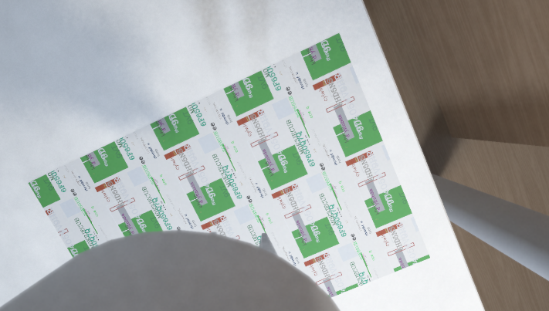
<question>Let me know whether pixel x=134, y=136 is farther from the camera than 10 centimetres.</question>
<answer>Yes.</answer>
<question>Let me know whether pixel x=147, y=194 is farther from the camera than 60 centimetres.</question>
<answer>No.</answer>
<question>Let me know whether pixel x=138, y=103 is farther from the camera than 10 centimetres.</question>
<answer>Yes.</answer>
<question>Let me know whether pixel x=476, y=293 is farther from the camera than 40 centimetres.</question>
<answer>No.</answer>
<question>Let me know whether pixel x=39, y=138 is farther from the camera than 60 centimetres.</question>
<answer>No.</answer>
